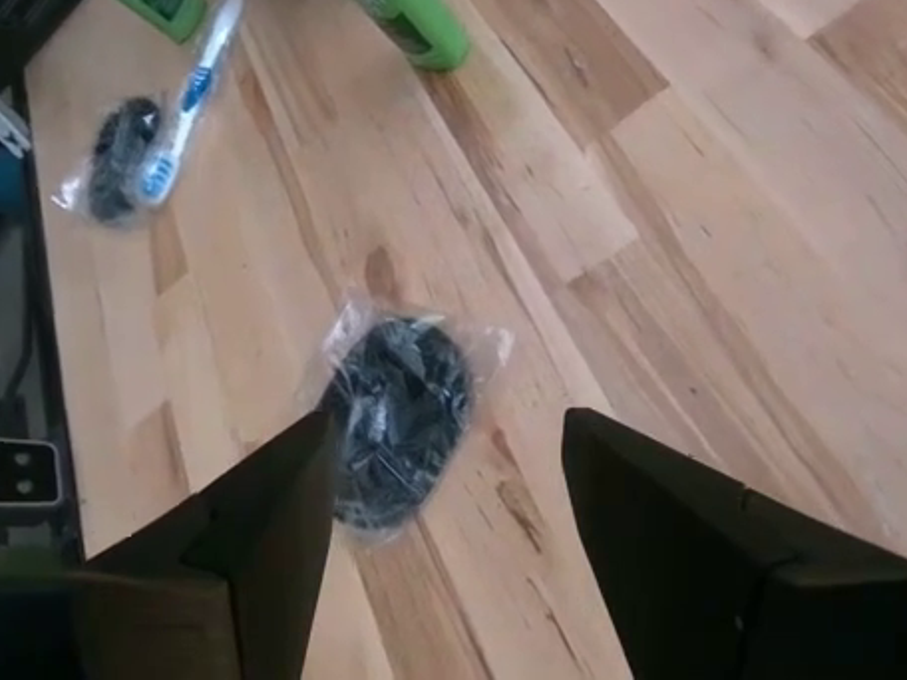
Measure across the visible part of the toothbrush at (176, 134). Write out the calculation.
True size ≈ 15.6 cm
Endpoints: (141, 206), (241, 5)
Size in pixels = √((241 − 141)² + (206 − 5)²) = 225 px
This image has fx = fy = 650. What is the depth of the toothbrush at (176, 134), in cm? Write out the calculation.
Depth = focal length × true size / size in pixels = 650 × 15.6 / 225 = 45.1 cm
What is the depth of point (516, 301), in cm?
27.7
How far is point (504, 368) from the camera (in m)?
0.271
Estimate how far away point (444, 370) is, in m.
0.281
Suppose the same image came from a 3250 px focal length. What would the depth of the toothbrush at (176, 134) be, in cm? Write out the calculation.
Depth = focal length × true size / size in pixels = 3250 × 15.6 / 225 = 225.3 cm
